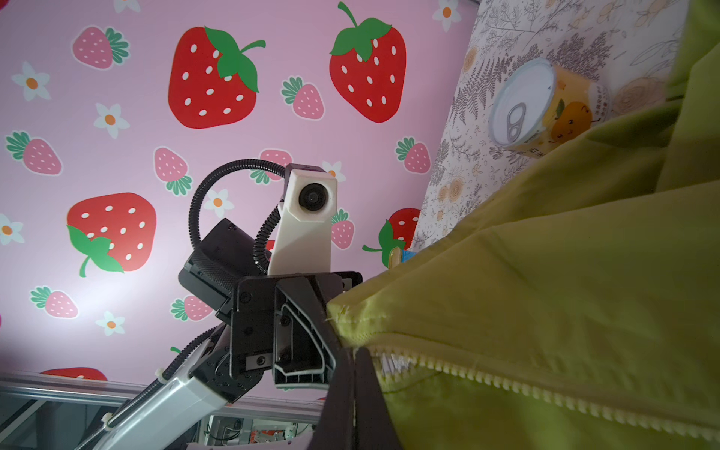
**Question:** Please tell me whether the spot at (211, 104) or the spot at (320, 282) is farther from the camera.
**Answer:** The spot at (211, 104) is further.

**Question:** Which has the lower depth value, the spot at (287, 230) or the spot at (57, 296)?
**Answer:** The spot at (287, 230) is closest.

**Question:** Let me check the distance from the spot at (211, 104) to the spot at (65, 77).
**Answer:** It's about 259 mm.

